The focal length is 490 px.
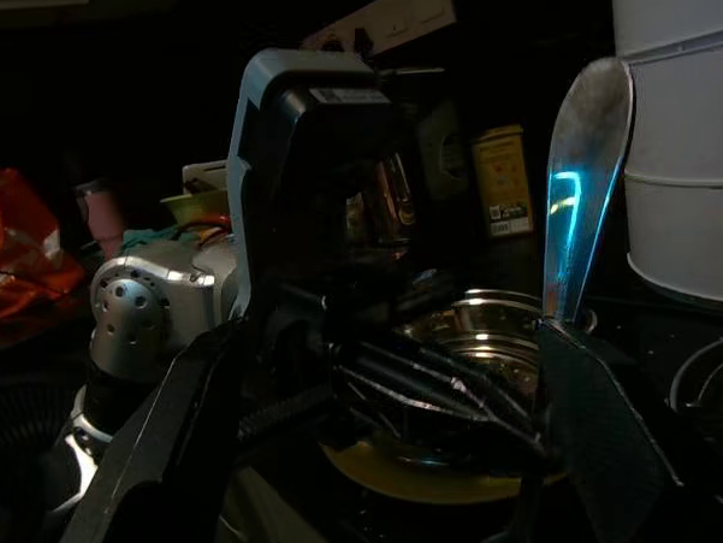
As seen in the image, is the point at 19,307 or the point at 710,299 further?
the point at 19,307

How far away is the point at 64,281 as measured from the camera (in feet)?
3.341

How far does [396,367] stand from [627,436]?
0.064 meters

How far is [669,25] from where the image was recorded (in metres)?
0.362

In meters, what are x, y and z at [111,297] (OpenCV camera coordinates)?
(-0.121, 0.013, 0.231)

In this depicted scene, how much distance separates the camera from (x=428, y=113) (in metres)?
0.609

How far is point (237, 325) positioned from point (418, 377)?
0.164 feet

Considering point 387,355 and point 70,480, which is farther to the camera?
point 70,480

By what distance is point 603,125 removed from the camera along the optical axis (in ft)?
0.393

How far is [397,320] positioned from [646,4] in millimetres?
371

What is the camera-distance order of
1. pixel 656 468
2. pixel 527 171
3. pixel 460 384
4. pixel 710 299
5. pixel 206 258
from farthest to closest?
1. pixel 527 171
2. pixel 710 299
3. pixel 206 258
4. pixel 460 384
5. pixel 656 468

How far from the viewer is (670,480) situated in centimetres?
6.6

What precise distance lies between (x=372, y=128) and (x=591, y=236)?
0.078 metres

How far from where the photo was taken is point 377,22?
86.7 centimetres

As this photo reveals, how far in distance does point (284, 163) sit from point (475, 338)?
0.938 feet

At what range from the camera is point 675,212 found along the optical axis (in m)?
0.409

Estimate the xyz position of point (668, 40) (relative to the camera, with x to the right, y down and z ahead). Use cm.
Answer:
(23.3, -17.5, 36.6)

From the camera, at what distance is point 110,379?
0.799 feet

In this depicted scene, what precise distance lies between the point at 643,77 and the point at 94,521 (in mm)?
469

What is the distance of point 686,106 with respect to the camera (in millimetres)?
371

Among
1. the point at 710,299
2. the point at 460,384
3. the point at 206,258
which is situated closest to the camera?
the point at 460,384

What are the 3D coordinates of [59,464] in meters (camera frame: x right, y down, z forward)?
(-0.161, 0.103, 0.255)

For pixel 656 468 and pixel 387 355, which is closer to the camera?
pixel 656 468
